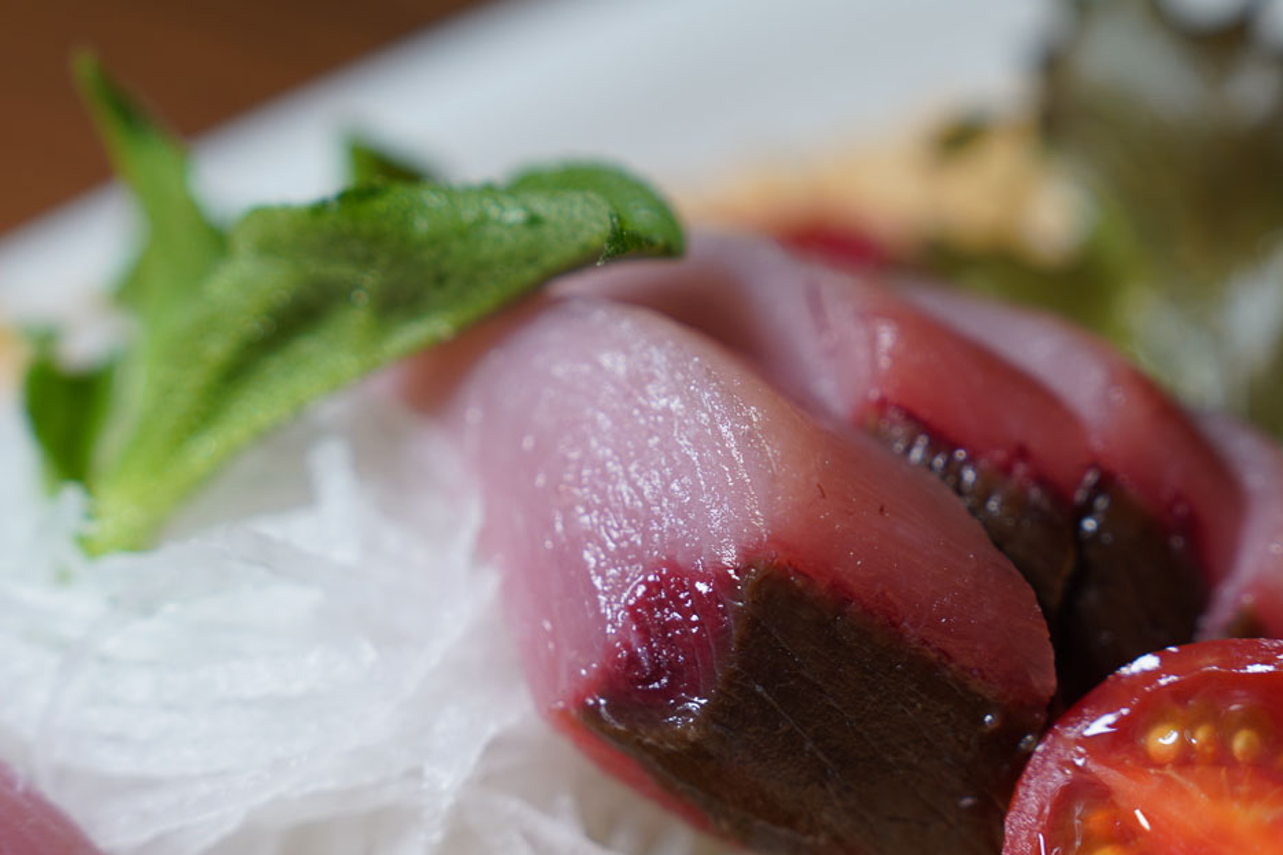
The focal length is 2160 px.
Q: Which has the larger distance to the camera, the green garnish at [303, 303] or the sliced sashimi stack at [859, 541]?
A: the green garnish
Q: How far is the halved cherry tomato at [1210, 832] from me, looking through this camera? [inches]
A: 5 inches
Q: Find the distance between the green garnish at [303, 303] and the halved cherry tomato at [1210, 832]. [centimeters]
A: 7 centimeters
